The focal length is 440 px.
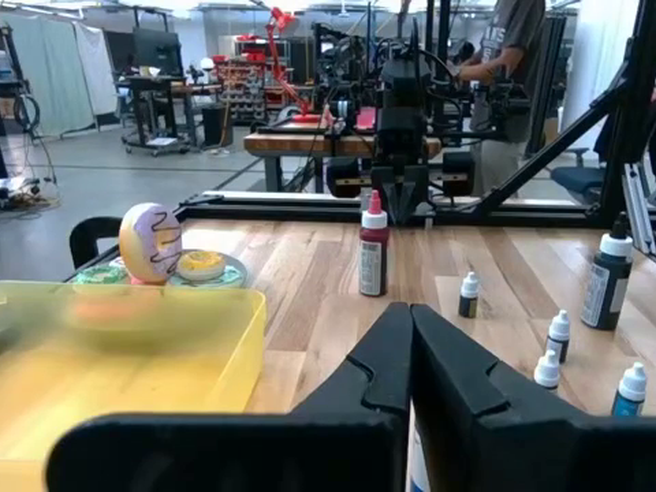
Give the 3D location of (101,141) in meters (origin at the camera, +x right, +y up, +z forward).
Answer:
(-2.247, 1.047, 4.680)

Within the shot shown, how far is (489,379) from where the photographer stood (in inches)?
2.59

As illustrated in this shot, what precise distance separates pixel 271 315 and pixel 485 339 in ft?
0.65

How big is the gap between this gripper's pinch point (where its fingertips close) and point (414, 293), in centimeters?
35.6

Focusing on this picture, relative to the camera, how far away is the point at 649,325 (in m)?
0.38

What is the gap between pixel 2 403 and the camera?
0.33 m

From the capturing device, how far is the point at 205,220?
66.9cm

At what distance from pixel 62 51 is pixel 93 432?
4844 mm

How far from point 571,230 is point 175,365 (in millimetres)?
540

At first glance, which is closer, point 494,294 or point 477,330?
point 477,330

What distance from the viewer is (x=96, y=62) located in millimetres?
4227

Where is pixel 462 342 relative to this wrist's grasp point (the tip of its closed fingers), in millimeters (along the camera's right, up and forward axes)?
(3, 2, -27)

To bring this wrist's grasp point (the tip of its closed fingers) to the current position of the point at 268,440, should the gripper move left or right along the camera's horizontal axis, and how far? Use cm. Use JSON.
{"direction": "left", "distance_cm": 2.7}

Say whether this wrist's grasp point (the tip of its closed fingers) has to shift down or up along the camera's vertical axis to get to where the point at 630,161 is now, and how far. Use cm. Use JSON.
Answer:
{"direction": "up", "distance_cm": 14.4}

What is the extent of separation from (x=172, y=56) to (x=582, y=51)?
3392 millimetres

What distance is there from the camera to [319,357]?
363 mm

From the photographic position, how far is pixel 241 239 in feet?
1.95

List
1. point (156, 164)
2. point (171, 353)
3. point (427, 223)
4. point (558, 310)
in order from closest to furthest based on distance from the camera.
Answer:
point (171, 353) < point (558, 310) < point (427, 223) < point (156, 164)

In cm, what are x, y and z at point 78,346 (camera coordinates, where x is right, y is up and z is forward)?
(-20.7, -8.4, 39.0)

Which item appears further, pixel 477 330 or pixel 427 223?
pixel 427 223

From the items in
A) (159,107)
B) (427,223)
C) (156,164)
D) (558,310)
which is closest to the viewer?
(558,310)

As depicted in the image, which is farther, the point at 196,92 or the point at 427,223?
the point at 196,92

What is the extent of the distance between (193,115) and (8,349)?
13.250 feet

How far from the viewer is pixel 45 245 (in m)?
2.38

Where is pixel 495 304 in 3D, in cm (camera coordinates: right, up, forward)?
(16.8, -5.8, 42.9)

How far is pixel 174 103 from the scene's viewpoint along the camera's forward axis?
4208 mm

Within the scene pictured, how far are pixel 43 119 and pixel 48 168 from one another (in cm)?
51.6
